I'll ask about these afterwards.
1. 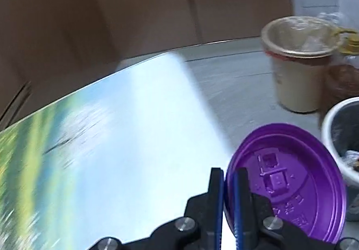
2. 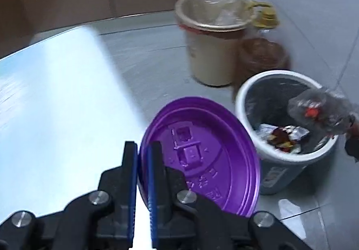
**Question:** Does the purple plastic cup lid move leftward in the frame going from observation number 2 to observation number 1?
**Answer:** No

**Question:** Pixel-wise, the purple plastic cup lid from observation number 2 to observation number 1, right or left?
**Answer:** Right

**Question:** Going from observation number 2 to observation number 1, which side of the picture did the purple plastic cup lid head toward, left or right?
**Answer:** Right

